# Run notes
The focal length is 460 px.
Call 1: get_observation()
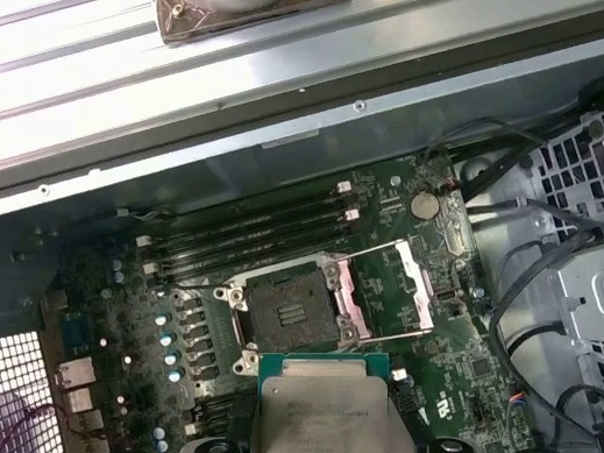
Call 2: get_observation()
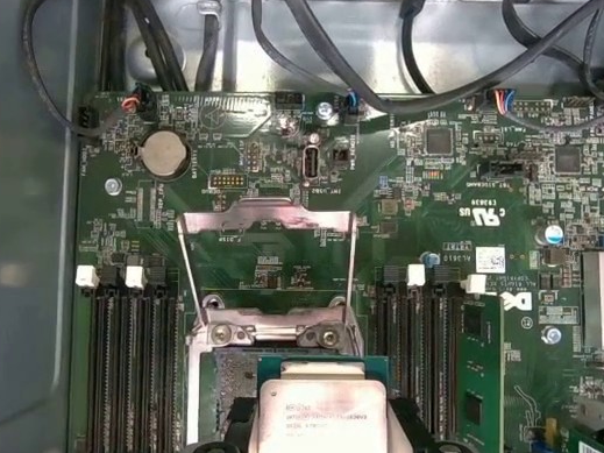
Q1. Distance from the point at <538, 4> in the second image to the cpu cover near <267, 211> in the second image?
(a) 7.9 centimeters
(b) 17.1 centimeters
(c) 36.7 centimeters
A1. (b)

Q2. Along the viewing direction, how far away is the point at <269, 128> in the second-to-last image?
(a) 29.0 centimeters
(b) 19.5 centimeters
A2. (b)

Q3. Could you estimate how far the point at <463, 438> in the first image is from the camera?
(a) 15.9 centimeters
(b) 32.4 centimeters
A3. (b)

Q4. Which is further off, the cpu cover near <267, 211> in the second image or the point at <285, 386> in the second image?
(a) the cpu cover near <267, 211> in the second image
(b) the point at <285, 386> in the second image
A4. (a)

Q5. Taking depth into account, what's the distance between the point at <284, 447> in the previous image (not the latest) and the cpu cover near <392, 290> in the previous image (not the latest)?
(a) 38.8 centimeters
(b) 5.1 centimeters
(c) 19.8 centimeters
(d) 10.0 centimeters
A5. (c)

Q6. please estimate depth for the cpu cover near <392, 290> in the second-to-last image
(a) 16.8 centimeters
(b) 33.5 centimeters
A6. (b)

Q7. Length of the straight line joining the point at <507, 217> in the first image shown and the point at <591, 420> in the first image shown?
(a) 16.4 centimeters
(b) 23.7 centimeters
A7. (a)

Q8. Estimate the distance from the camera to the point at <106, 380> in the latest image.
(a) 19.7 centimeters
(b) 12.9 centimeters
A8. (a)

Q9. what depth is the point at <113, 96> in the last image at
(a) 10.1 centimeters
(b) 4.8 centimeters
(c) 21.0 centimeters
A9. (c)

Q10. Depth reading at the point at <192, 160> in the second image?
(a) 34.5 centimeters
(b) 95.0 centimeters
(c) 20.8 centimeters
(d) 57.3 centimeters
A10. (c)

